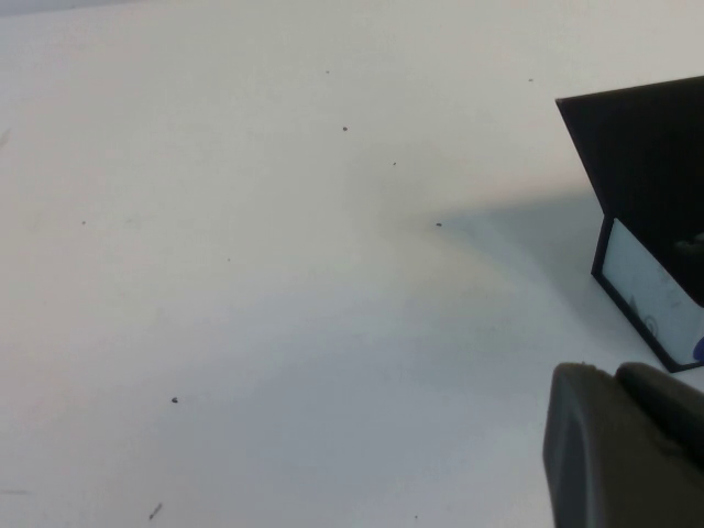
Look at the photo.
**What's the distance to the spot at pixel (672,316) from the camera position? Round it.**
~29 centimeters.

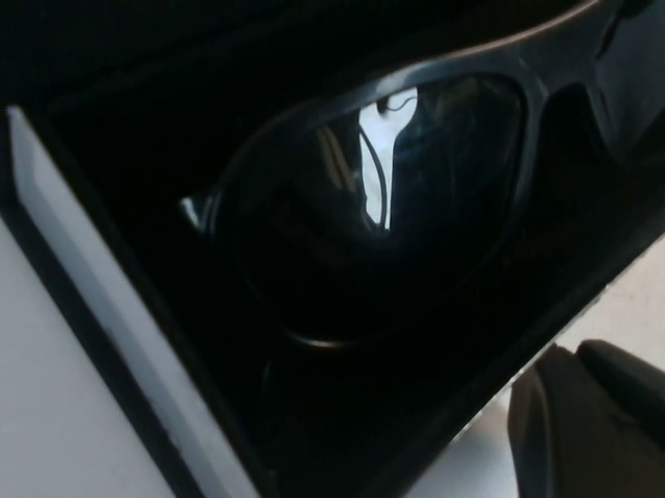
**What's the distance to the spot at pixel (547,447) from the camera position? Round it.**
~10 centimeters.

